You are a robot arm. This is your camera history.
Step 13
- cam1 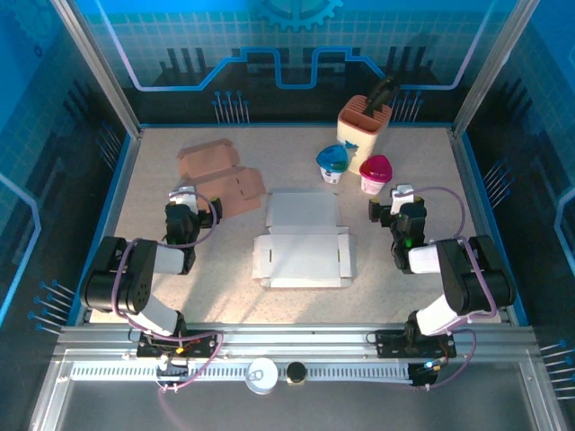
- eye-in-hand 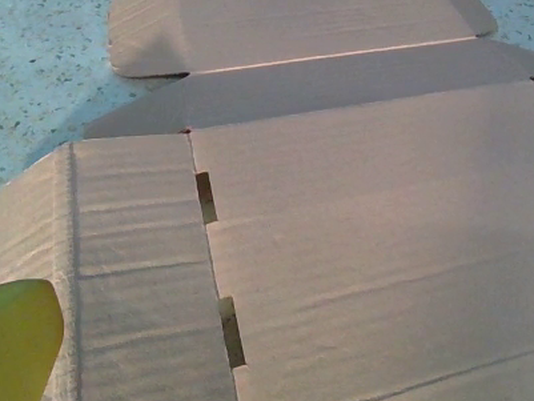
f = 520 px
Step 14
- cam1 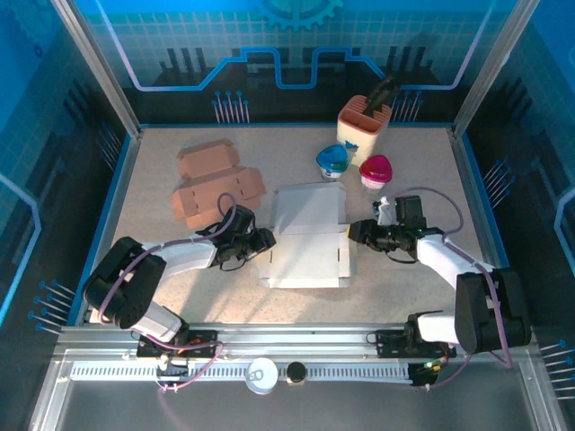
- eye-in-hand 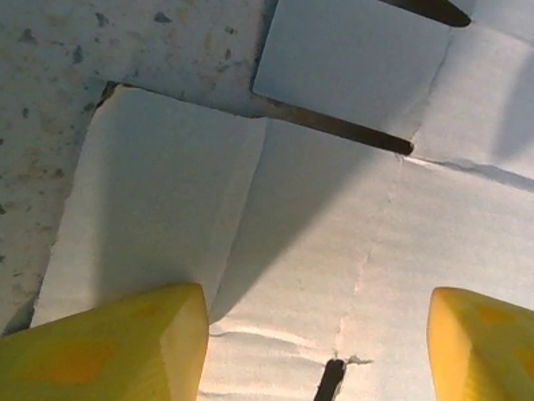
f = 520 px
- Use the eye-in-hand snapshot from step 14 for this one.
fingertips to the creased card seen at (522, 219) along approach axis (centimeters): 2.7
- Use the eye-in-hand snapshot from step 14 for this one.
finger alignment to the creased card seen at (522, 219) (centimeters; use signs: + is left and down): (-4.6, -0.1)
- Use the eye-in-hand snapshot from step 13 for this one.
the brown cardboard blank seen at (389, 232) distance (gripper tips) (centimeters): 8.4
